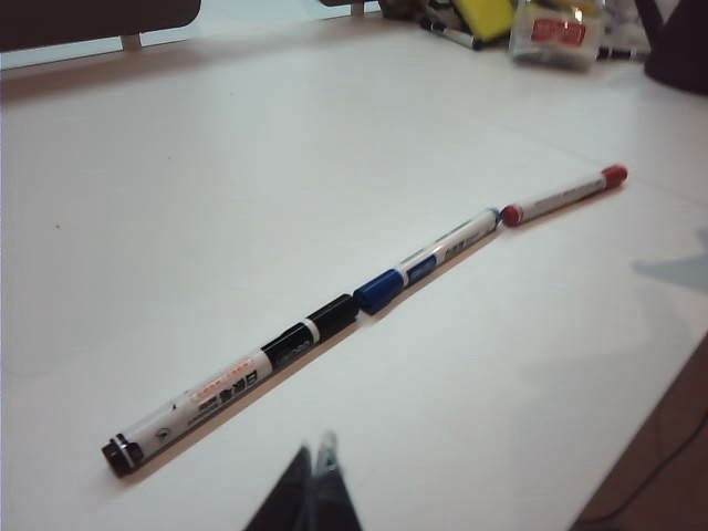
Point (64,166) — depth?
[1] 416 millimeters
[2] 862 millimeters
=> 1
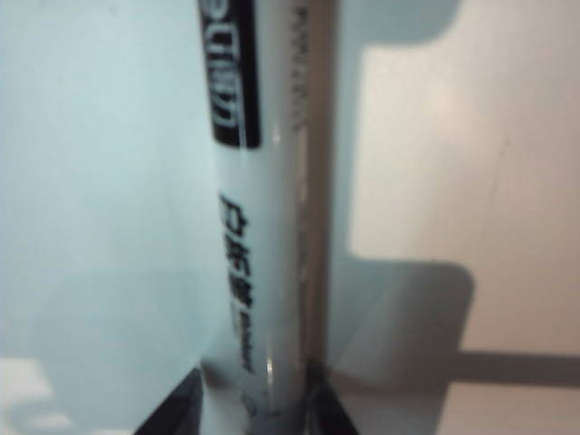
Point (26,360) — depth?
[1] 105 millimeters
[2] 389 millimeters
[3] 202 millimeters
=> 1
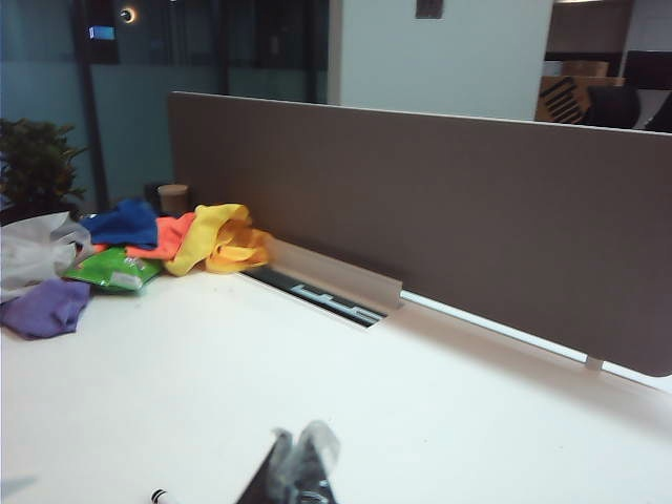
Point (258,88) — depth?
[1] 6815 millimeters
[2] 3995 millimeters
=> 2
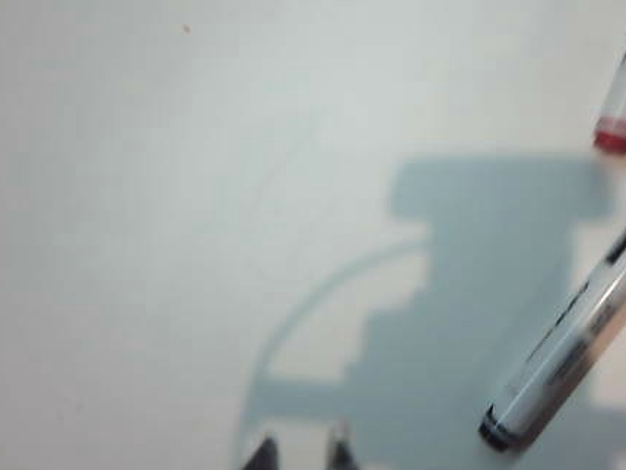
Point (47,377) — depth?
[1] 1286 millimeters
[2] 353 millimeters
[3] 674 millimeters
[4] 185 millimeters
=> 2
